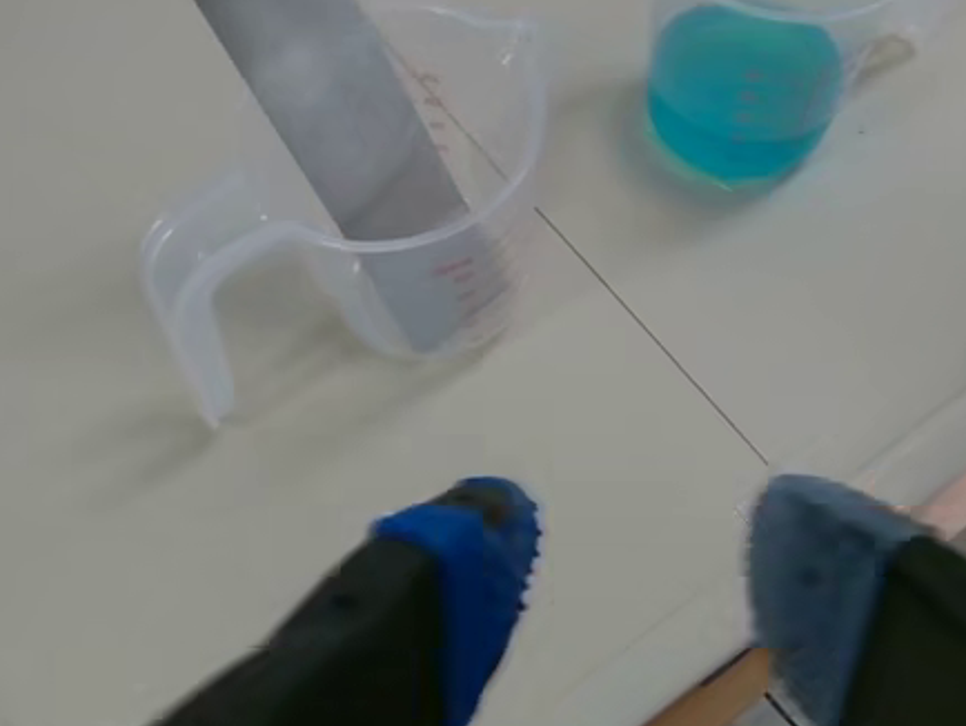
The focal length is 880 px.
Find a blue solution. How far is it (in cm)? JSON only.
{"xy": [744, 90], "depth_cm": 30.9}
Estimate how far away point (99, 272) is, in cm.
33.3
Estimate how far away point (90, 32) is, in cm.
38.0
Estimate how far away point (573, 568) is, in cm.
29.3
